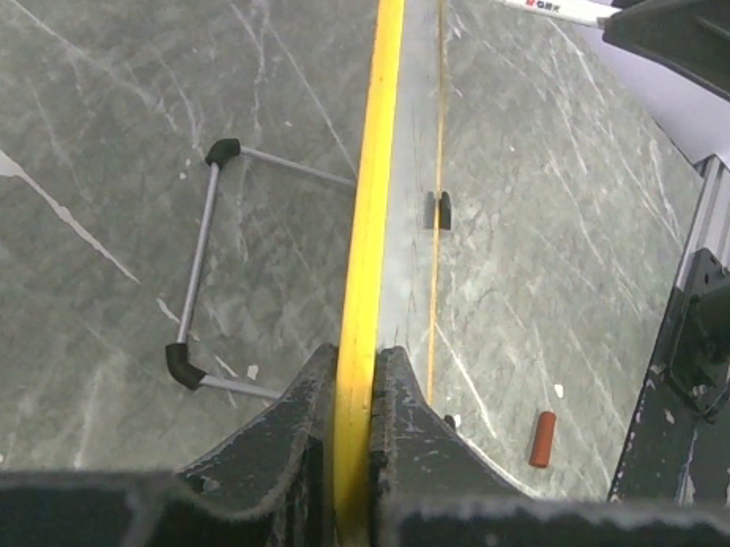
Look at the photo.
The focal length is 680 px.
How far does the camera sit from pixel <294, 325>? Pixel <294, 325> sits about 15.6 inches away.
In the actual world, pixel <0, 349> is how far from pixel <257, 448>? Roughly 10.6 inches in a straight line.
What distance separates pixel <81, 235> from the camera? Pixel <81, 235> sits about 13.8 inches away.
